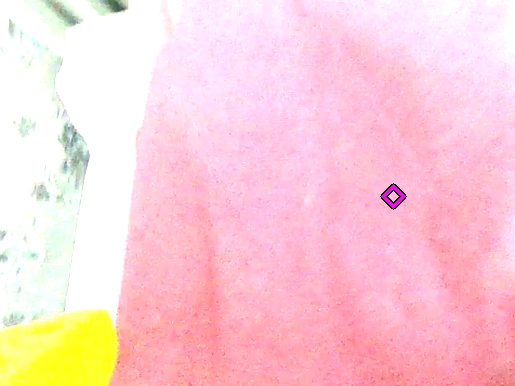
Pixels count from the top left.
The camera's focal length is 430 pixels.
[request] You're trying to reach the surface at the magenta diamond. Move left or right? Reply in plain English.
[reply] With respect to the fingers, the surface at the magenta diamond is located on the right.
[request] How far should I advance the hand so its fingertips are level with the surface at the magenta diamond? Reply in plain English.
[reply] The gripper's remaining advance to be level with the surface at the magenta diamond is 0.054 m.
